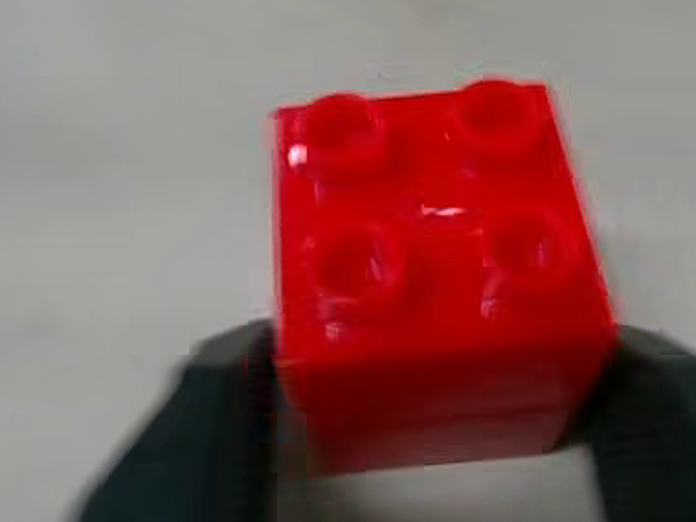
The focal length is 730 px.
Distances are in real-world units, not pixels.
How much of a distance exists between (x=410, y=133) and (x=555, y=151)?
0.017 meters

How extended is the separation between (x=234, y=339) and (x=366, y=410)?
0.022m

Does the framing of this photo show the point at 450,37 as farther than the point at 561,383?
Yes

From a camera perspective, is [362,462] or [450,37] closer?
[362,462]

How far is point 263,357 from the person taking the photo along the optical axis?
92mm

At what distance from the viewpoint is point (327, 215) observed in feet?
0.266

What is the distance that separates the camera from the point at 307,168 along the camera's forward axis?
0.083 metres

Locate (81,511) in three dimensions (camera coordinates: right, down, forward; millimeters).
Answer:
(-24, 22, 65)

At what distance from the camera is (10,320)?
115mm

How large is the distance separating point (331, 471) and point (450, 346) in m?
0.034

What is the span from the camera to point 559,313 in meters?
0.074

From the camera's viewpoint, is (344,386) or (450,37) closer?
(344,386)

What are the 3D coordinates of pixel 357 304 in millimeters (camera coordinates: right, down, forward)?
(1, 4, 73)

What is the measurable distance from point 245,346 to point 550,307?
3.8 centimetres

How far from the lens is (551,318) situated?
73 mm

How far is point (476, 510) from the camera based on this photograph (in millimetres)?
94

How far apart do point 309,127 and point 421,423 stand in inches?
1.45

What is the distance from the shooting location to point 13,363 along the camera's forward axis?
0.110 m

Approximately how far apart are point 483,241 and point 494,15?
0.282ft

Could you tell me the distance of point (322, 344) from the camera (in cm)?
7.4

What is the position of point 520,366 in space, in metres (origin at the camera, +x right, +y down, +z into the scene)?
(0.018, 0.011, 0.076)
